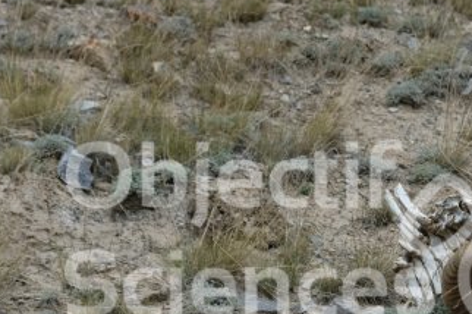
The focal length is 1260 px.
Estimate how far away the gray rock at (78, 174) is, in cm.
868.0
